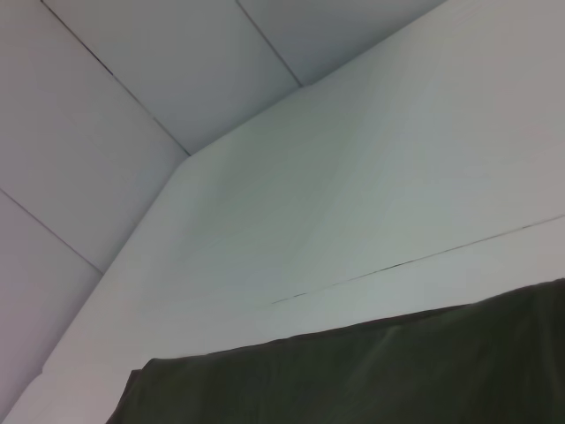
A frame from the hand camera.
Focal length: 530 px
(1) What's the depth of the shirt near (371, 380) in this frame? [cm]
Solution: approximately 38.5 centimeters
(2) What's the difference between how far the point at (287, 64) is and how far the point at (282, 170) is from the camera? [cm]
Solution: approximately 22.3 centimeters
(3) Estimate depth: the point at (191, 246). [cm]
Solution: approximately 85.1 centimeters
(4) What's the range from the camera to the point at (453, 296)? [cm]
Solution: approximately 39.6 centimeters
(5) Is it the point at (511, 43) or the point at (210, 213) that's farther from the camera?
Solution: the point at (210, 213)
(6) Tell me how far into the scene the point at (460, 77) sits, measured from the camera. [cm]
Solution: approximately 64.1 centimeters
